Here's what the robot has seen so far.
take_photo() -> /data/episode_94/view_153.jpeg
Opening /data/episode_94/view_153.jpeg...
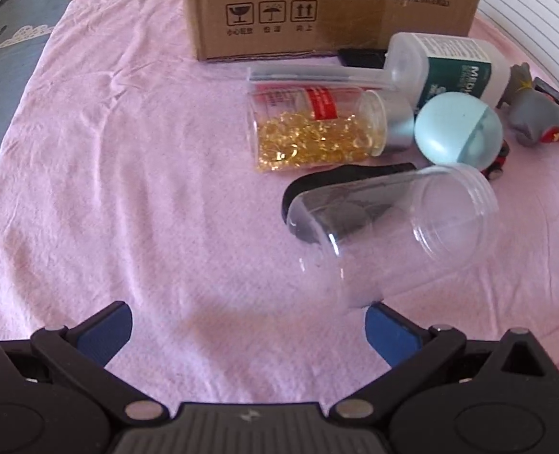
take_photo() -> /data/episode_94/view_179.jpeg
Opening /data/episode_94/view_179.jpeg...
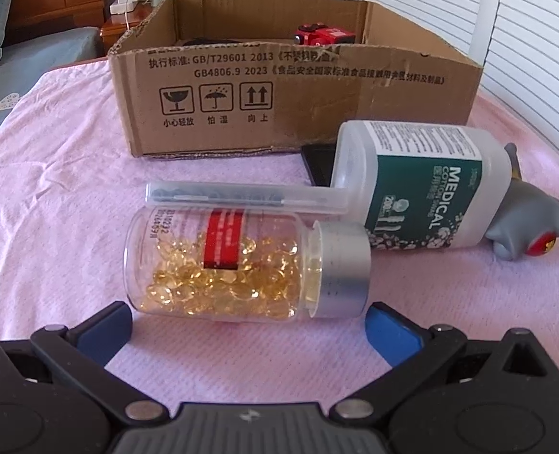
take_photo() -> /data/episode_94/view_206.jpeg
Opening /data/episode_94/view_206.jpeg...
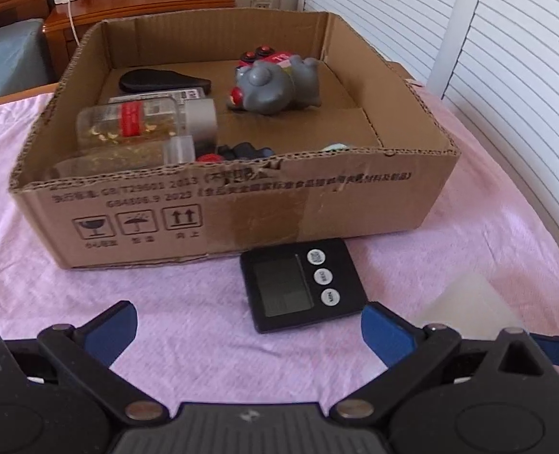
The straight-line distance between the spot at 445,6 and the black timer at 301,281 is 66 cm.
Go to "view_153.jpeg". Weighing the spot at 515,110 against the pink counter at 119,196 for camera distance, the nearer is the pink counter at 119,196.
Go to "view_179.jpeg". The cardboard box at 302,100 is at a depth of 21 cm.
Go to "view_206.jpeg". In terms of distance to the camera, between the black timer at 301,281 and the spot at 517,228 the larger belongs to the spot at 517,228.
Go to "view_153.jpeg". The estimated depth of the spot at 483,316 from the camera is 17 cm.
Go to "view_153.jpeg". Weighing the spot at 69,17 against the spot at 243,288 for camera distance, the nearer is the spot at 243,288.
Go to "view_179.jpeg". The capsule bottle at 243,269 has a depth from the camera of 13 cm.
